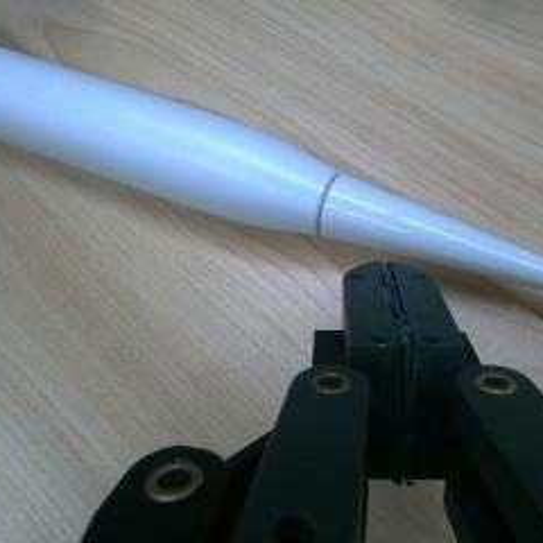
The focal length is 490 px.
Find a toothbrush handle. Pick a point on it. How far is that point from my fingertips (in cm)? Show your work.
Where the fingertips would meet: pixel (381, 309), depth ≈ 11.2 cm
Toothbrush handle: pixel (132, 136), depth ≈ 11.9 cm
Forward = object depth - fingertip depth = 11.9 - 11.2 = 0.7 cm
Right of the fingertips ≈ -6.0 cm
Down from the fingertips ≈ -4.1 cm
Straight-line distance = √(forward² + right² + down²) = √(0.7² + (-6.0)² + (-4.1)²) = 7.3 cm
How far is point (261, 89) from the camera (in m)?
0.146
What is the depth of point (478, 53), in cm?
14.3
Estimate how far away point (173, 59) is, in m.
0.153
